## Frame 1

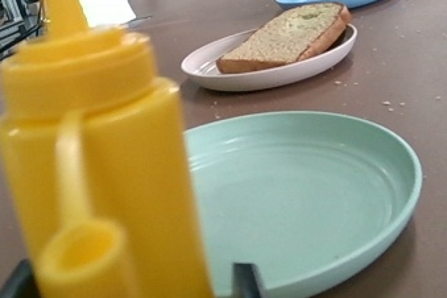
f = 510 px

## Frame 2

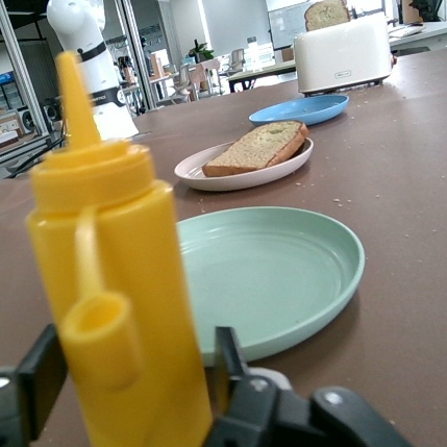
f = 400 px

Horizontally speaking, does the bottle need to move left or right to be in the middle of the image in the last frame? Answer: right
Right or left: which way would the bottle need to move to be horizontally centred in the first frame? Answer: right
